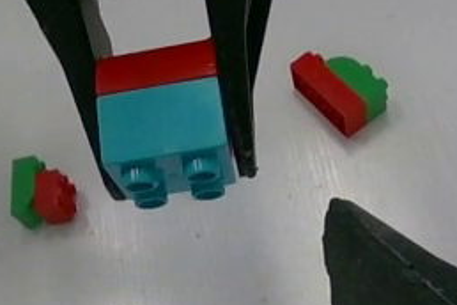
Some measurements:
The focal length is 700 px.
- Starting above the green brick at (349, 70), does the gripper need to move right in the image to reach the blue brick at (165, 144)?
a: yes b: no
- b
- Suppose a toy car drives from the green brick at (349, 70) straight to the photo's right side. Does it have to cross the middle of the photo?
a: yes b: no
- b
- If the gripper traveled in a straight line from the camera to each object, which trip would be shorter, the blue brick at (165, 144) or the green brick at (349, 70)?
a: the blue brick b: the green brick
- a
- If the gripper traveled in a straight line from the camera to each object, which trip would be longer, the green brick at (349, 70) or the blue brick at (165, 144)?
a: the green brick b: the blue brick
- a
